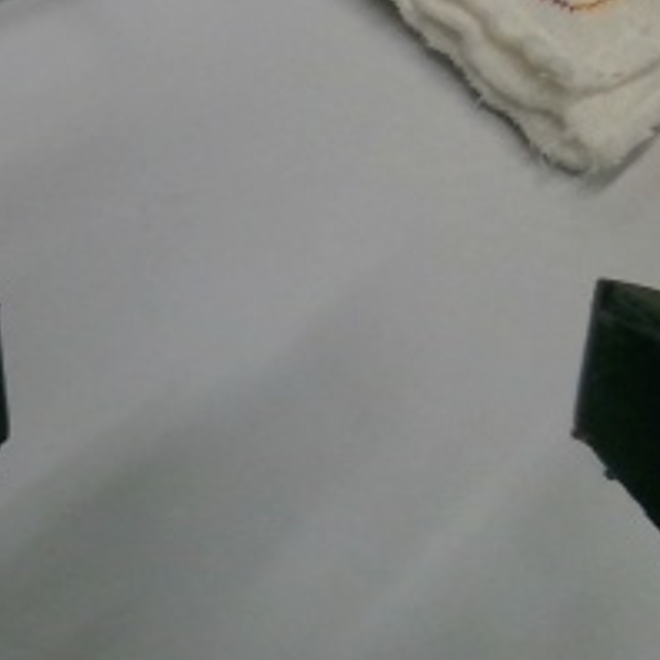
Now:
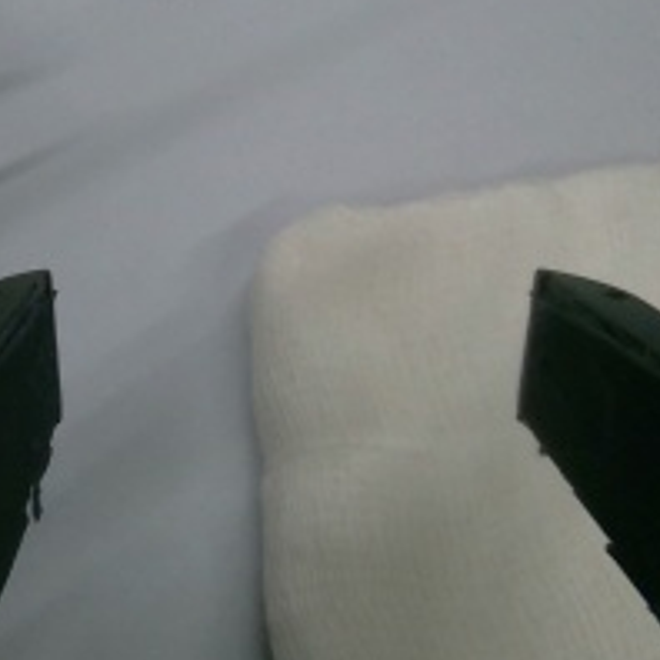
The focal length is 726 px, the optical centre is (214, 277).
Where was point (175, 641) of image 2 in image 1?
[297, 179]
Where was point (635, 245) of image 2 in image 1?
out of view
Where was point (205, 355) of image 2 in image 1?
[291, 38]
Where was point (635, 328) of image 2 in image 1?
on the gripper
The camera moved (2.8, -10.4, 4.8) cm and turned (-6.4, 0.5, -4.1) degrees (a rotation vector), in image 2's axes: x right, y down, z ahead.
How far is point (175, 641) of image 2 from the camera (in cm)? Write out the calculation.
Match in image 1: (297, 179)
Lens distortion: small
With the camera's turn undone = (297, 179) rotated by (6.4, -0.5, 4.1) degrees = (302, 101)
Disparity in y = 101 - 641 = -540 px
Pixels from centre = 101 - 277 = -176 px
Depth = (focal length * move down - pixels from centre * move ahead) / disparity = (726 * (-10.4) - (-176) * 4.8) / (-540) = (-7550.4 - (-844.8)) / (-540) = -6705.6 / (-540) = 12.4 cm
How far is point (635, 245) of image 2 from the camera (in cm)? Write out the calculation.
Match in image 1: out of view, so can't triangulate
Depth by eye: about 15.3 cm
